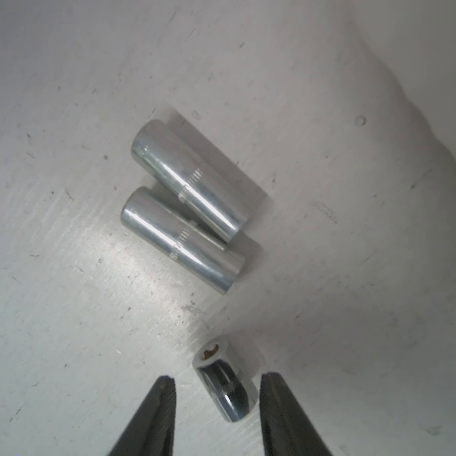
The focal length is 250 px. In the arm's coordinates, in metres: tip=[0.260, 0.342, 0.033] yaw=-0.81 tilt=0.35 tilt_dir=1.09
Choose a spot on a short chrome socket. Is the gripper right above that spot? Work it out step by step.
Short chrome socket: at (227, 385)
Spot straight below the gripper: (209, 365)
Gap right in the image ≈ 0.007 m
Gap up in the image ≈ -0.007 m
Image right, in the arm's axes = (cos(yaw), sin(yaw)) = (cos(-0.81), sin(-0.81)) = (0.689, -0.724)
Image up, in the arm's axes = (-sin(yaw), cos(yaw)) = (0.724, 0.689)
Move = gap right × image right + gap up × image up = 0.007 × (0.689, -0.724) + (-0.007) × (0.724, 0.689) = (0.000, -0.010) m
Goal = tip + move = (0.260, 0.342) + (0.000, -0.010) = (0.260, 0.332) m
Distance to move = √(0.000² + (-0.010)²) = 0.010 m
Lined up (within 0.02 m)? 0.010 < 0.02, so yes
